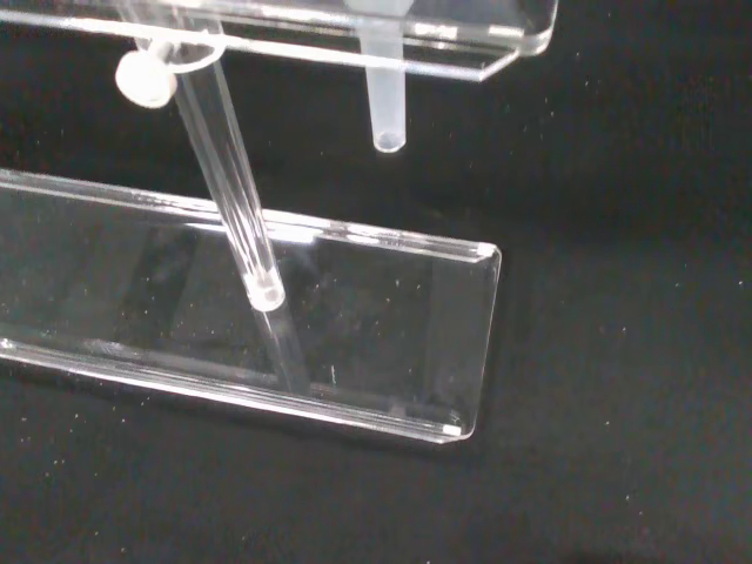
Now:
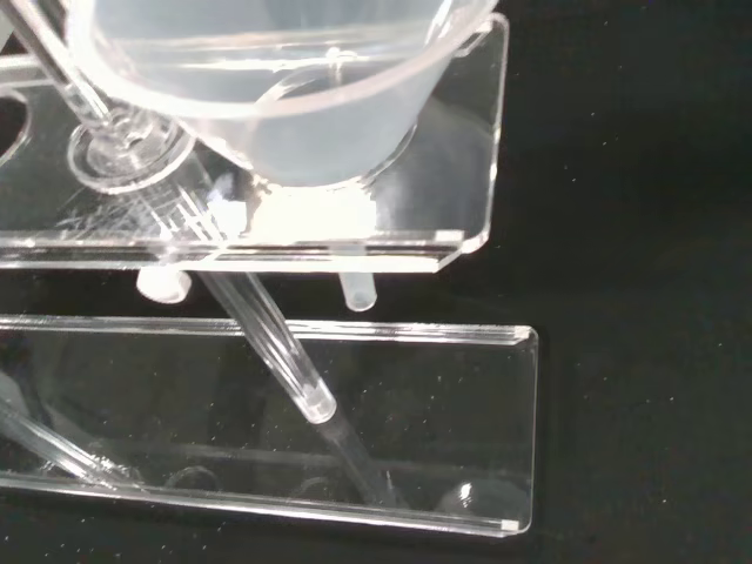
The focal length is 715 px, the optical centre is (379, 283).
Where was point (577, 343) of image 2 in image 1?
[539, 267]
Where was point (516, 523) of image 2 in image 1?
[458, 429]
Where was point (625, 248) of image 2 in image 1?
[597, 182]
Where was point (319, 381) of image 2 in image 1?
[272, 264]
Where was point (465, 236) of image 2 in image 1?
[528, 33]
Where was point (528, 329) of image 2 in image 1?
[492, 248]
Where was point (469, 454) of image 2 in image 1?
[418, 359]
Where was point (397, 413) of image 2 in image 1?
[348, 311]
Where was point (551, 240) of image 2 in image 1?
[524, 165]
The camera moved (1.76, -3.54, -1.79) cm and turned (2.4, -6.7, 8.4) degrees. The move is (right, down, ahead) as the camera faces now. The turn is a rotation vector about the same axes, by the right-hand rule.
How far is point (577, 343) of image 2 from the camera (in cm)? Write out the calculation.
Match in image 1: (539, 267)
Lens distortion: small
Corrected for the turn = (539, 267) rotated by (-2.4, 6.7, -8.4) degrees = (627, 267)
Shift in y = 267 - 343 = -76 px
Pixels from centre = 267 - 283 = -16 px
Depth = (focal length * move down - pixels from centre * move ahead) / shift = (715 * (-3.54) - (-16) * (-1.79)) / (-76) = (-2531.1 - 28.64) / (-76) = -2559.74 / (-76) = 33.7 cm
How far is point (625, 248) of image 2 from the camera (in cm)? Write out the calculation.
Match in image 1: (597, 182)
Lens distortion: small
Corrected for the turn = (597, 182) rotated by (-2.4, 6.7, -8.4) degrees = (674, 171)
Shift in y = 171 - 248 = -77 px
Pixels from centre = 171 - 283 = -112 px
Depth = (focal length * move down - pixels from centre * move ahead) / shift = (715 * (-3.54) - (-112) * (-1.79)) / (-77) = (-2531.1 - 200.48) / (-77) = -2731.58 / (-77) = 35.5 cm
